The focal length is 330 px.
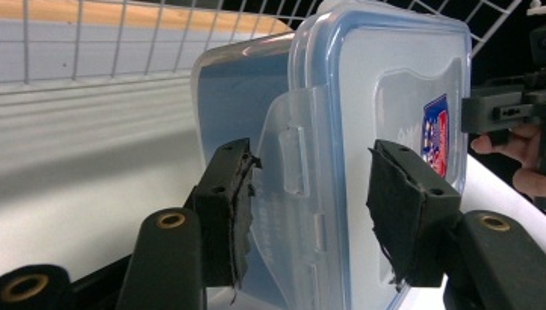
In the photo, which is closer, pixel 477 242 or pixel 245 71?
pixel 477 242

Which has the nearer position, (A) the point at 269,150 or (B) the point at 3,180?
(A) the point at 269,150

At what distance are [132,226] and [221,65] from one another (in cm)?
9.1

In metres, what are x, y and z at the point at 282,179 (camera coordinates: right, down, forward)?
(0.003, 0.008, 0.102)

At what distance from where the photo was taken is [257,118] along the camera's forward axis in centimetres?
11.0

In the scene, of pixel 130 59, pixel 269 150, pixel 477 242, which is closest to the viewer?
pixel 477 242

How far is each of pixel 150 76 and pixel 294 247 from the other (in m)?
0.197

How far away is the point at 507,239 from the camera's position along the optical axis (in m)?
0.059

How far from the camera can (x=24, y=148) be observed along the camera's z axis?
6.40 inches

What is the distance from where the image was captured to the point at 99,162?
17.5cm

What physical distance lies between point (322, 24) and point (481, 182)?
0.413m

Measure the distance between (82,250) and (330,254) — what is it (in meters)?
0.106

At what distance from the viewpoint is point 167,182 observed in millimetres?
185

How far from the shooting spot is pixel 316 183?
0.096 m

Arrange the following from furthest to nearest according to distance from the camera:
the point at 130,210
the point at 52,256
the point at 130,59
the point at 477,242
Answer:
the point at 130,59
the point at 130,210
the point at 52,256
the point at 477,242

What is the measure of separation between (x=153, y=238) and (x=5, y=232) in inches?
4.26

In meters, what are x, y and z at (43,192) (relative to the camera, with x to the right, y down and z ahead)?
(-0.105, 0.017, 0.151)

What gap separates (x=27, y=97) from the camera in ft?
0.614

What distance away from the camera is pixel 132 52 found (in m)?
0.273

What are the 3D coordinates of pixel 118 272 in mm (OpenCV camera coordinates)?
(-32, 25, 68)

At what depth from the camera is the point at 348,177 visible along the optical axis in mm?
100

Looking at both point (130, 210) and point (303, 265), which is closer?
point (303, 265)

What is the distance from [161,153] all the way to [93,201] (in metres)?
0.051
